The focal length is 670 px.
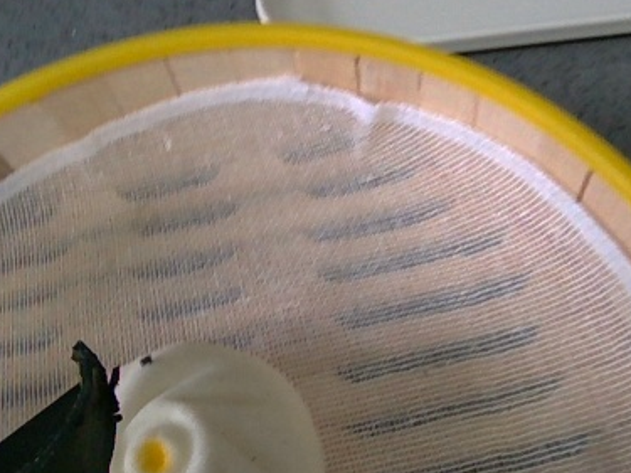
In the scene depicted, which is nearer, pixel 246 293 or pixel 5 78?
pixel 246 293

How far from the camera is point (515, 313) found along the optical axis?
159 millimetres

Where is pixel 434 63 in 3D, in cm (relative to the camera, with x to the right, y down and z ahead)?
(2.9, -4.1, 16.1)

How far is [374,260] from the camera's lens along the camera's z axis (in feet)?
0.568

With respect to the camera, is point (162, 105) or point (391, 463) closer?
point (391, 463)

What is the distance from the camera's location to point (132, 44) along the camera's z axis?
0.173m

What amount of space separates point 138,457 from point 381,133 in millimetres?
102

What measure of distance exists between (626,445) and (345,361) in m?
0.064

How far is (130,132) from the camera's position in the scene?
18.6 cm

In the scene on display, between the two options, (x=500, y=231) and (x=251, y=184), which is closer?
(x=500, y=231)

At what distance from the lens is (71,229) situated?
185 mm

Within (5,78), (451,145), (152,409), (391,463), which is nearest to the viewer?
(152,409)

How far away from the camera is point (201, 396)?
0.128 metres

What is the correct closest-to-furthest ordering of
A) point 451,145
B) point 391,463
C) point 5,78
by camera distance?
point 391,463 < point 451,145 < point 5,78

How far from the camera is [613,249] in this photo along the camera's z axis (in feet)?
0.469

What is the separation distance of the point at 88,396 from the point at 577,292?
10.9 cm

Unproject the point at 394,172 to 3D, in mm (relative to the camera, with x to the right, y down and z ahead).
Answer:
(21, -17, 180)

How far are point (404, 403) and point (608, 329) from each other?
0.048 meters

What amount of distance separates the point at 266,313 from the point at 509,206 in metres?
0.066

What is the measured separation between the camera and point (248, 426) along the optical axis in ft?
0.414

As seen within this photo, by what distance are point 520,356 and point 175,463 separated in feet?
0.271

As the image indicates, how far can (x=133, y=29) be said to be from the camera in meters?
0.277

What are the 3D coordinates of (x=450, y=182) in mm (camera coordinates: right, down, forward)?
(34, -14, 172)
